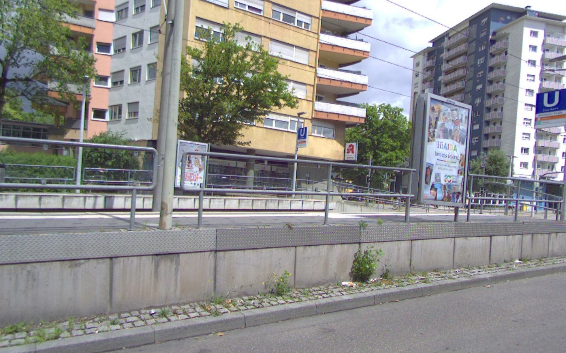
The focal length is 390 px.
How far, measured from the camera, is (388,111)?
4360 centimetres

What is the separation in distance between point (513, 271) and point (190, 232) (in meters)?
6.21

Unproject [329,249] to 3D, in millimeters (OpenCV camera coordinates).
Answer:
(671, 1016, 5669)

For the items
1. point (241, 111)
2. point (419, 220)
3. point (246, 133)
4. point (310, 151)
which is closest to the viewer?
point (419, 220)

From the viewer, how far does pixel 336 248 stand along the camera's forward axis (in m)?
5.76

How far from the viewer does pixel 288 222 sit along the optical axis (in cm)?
585

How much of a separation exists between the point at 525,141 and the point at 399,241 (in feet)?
285

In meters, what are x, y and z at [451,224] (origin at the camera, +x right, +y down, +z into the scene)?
(3.06, 0.85, 7.28)

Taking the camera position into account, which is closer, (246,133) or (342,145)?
(246,133)

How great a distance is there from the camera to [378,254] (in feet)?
20.4

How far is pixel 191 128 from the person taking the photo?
27798mm

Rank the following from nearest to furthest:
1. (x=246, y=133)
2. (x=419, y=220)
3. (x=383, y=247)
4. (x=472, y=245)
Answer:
(x=383, y=247) → (x=419, y=220) → (x=472, y=245) → (x=246, y=133)

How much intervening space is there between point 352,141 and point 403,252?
28.6 meters

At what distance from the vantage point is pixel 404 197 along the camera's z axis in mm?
6662

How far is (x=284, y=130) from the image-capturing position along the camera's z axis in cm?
3200

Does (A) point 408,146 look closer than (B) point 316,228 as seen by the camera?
No

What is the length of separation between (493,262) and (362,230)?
138 inches

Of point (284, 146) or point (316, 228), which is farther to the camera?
point (284, 146)

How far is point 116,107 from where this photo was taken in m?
32.4

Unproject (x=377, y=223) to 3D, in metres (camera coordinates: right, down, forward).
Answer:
(1.48, 0.71, 6.18)

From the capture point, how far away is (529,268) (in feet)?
25.4

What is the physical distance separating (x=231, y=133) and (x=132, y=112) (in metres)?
12.3

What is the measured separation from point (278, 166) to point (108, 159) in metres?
17.2
